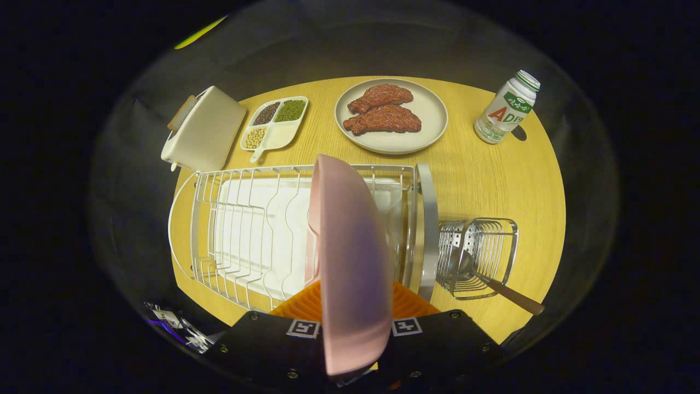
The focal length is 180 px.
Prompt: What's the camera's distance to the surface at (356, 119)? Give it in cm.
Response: 28.8

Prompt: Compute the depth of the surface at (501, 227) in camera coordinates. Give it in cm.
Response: 22.3

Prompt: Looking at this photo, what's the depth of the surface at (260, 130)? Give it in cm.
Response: 33.9

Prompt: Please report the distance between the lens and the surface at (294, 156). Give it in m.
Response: 0.314

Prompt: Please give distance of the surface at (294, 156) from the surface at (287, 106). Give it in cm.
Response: 16.5

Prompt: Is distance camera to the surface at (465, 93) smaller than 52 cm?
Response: Yes

